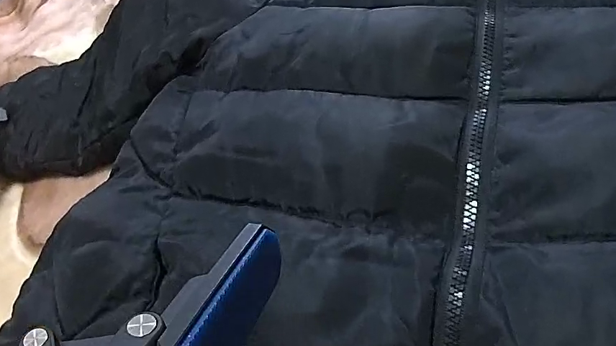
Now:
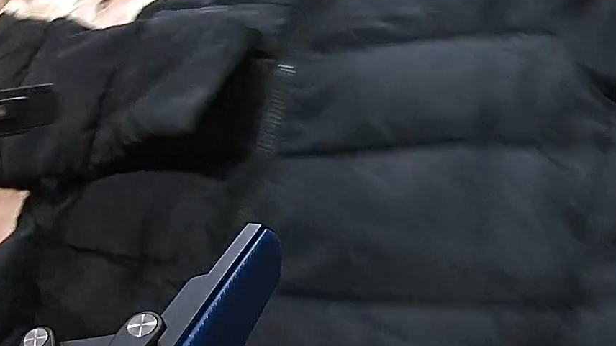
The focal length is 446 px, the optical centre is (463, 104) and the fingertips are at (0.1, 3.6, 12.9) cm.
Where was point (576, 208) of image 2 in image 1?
out of view
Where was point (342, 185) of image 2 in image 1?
[588, 131]
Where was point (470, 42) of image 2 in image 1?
out of view
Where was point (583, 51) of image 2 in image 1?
out of view
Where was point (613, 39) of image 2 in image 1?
out of view
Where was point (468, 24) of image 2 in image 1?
out of view
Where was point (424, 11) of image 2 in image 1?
out of view
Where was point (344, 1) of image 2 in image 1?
out of view
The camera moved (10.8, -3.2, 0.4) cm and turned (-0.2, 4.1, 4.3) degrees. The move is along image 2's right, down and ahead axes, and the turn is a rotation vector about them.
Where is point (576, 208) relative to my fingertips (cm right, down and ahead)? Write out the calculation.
In image 1: out of view, so can't triangulate
Estimated depth: about 18.5 cm
Right of the camera: about 4.9 cm
Down from the camera: about 4.5 cm
Offset = (right, down, depth) - fingertips = (4.9, 4.5, 18.5) - (0.1, 3.6, 12.9) = (4.8, 0.9, 5.6) cm
Between the fingers? no
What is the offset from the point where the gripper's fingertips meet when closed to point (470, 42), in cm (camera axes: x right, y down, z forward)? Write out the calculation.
In image 1: out of view, so can't triangulate
Estimated depth: about 26.6 cm
Right of the camera = (x - centre x) * depth / focal length = (470 - 463) * 26.6 / 446 = 0.4 cm
Down from the camera = (y - centre y) * depth / focal length = (42 - 104) * 26.6 / 446 = -3.7 cm
Offset = (right, down, depth) - fingertips = (0.4, -3.7, 26.6) - (0.1, 3.6, 12.9) = (0.3, -7.3, 13.7) cm
Between the fingers? no
